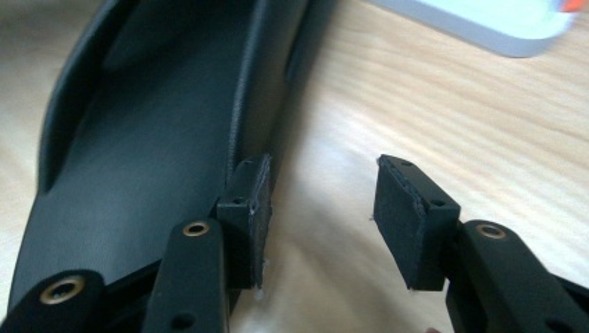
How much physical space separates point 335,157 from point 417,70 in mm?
70

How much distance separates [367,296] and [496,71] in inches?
5.33

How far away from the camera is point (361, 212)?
13.1 centimetres

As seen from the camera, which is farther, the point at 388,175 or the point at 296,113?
the point at 296,113

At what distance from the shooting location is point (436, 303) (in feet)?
0.37

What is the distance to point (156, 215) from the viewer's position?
0.12 metres

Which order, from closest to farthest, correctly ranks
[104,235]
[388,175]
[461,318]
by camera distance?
[461,318], [388,175], [104,235]

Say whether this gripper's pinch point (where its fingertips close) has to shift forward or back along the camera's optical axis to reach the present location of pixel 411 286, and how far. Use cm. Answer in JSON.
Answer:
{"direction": "back", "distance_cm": 3.5}

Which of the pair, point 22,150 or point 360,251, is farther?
point 22,150

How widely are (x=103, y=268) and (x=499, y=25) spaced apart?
0.709ft

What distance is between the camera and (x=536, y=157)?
0.14m

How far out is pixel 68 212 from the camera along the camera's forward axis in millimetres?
128

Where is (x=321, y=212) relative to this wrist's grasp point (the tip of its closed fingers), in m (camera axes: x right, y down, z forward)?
(0.003, 0.014, 0.020)

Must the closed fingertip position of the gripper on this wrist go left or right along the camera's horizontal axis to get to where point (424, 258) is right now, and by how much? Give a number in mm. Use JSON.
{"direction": "right", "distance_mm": 23}

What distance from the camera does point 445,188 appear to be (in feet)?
0.44

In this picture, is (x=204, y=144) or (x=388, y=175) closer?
(x=388, y=175)

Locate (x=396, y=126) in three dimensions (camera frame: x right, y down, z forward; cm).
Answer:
(5.1, -2.0, 15.0)

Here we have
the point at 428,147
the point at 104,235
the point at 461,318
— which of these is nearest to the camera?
the point at 461,318

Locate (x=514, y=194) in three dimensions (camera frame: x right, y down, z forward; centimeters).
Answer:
(9.6, 1.3, 13.0)

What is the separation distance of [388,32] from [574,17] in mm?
104

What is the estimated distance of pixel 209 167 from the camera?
13.2cm

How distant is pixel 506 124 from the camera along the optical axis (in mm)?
146

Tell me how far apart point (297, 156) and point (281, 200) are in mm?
24

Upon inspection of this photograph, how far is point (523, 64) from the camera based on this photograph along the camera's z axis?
16.0cm

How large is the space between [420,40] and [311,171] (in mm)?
103

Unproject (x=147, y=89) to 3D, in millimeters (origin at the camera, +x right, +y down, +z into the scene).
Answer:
(-79, -42, 163)

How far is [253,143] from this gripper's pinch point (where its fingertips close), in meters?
0.03
